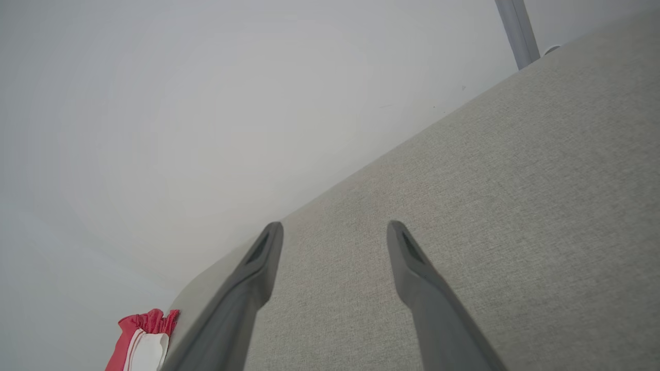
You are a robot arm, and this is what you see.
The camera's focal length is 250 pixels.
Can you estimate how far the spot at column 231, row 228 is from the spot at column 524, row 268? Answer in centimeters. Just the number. 71.4
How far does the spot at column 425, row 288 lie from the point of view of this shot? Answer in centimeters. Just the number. 7.7
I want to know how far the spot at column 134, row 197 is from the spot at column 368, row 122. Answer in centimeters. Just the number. 65.5
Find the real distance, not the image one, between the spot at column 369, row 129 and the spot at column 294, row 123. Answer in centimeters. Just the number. 16.9
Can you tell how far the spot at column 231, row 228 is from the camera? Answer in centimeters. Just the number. 74.7
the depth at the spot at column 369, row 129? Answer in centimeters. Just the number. 57.7
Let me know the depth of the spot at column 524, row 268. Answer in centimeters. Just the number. 17.6
